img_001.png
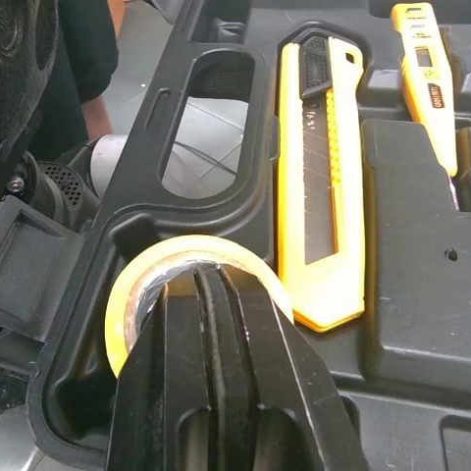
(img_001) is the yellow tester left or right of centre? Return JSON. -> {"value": "right"}
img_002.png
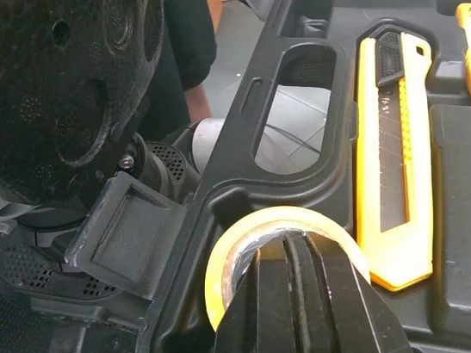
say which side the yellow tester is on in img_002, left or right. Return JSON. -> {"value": "right"}
